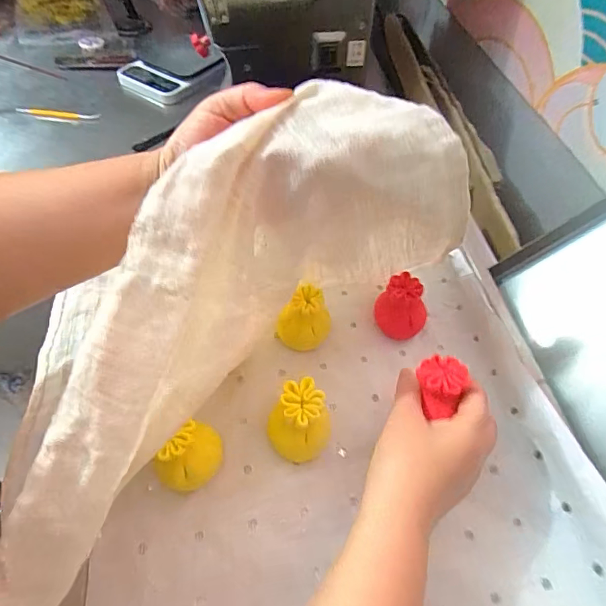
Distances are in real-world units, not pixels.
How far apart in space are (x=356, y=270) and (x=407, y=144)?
0.520ft

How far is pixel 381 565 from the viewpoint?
0.244 m

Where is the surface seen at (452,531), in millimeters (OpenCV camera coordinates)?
(114, 172, 338)

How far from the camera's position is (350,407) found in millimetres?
399

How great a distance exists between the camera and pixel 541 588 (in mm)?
315

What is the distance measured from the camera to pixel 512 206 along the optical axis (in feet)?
2.349

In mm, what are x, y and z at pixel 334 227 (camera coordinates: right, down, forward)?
(24, -57, 324)

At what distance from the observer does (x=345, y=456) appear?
0.374m

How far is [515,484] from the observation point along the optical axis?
355mm

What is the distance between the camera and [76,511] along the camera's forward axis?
237 mm

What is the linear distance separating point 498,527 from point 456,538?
0.035 meters

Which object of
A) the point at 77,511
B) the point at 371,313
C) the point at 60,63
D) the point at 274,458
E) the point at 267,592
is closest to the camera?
the point at 77,511

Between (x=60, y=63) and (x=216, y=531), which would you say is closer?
(x=216, y=531)

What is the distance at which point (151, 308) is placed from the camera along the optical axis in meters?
0.246

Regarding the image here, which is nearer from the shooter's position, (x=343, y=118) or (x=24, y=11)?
(x=343, y=118)

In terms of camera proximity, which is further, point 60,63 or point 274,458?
point 60,63

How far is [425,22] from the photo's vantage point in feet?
3.172

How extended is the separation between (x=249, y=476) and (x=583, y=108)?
0.627 metres

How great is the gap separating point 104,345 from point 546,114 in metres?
0.698

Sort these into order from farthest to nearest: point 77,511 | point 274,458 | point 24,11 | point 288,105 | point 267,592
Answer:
1. point 24,11
2. point 274,458
3. point 267,592
4. point 288,105
5. point 77,511

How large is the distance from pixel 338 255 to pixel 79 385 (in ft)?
0.698

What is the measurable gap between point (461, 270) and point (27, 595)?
41.6 cm

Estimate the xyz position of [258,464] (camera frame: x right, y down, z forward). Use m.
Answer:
(-0.036, 0.132, 0.370)
